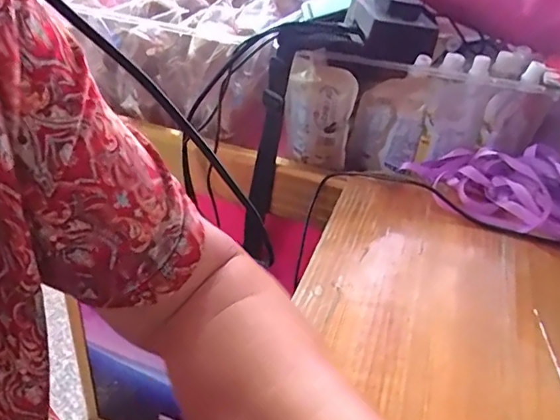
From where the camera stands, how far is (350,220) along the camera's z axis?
1.470 ft

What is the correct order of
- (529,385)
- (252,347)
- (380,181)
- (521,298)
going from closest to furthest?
1. (252,347)
2. (529,385)
3. (521,298)
4. (380,181)

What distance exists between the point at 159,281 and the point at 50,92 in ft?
0.324

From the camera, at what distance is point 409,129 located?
0.552m

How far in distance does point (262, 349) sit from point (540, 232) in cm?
30.9

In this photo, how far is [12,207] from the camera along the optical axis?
19.7 cm

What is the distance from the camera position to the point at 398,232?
1.402ft

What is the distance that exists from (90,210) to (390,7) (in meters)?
0.430

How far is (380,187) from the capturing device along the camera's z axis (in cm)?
49.6

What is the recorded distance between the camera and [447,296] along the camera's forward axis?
14.11 inches

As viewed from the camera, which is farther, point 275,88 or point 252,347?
point 275,88

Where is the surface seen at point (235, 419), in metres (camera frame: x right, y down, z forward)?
(-0.018, 0.086, 0.208)

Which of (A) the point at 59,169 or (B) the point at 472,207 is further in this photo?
(B) the point at 472,207

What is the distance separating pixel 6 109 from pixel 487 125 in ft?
1.520

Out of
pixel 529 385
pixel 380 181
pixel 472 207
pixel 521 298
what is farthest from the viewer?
pixel 380 181

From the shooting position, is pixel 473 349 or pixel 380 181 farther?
pixel 380 181

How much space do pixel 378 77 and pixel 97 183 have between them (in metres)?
0.382

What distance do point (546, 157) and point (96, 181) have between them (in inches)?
16.83

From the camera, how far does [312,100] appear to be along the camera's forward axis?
22.20 inches

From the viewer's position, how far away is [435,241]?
42.0cm

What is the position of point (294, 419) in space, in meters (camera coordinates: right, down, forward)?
(0.006, 0.080, 0.193)

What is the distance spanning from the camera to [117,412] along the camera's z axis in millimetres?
1004

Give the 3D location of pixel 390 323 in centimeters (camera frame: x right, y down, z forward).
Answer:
(7.3, 7.5, 33.5)
